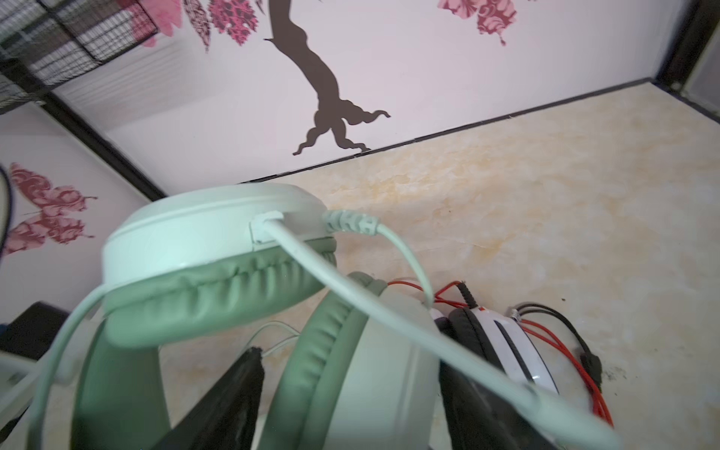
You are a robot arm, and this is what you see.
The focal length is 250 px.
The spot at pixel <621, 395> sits 217 millimeters from the camera.
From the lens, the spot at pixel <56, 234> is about 557 millimeters away.
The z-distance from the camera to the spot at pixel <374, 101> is 545 millimeters.
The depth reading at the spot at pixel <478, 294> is 308 millimeters.
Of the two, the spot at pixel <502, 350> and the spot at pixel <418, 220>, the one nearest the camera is the spot at pixel <502, 350>.
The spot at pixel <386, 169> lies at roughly 518 millimeters from the camera.
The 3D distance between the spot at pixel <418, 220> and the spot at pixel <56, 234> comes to 774 millimeters.
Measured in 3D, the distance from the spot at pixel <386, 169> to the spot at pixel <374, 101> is 147 millimeters.
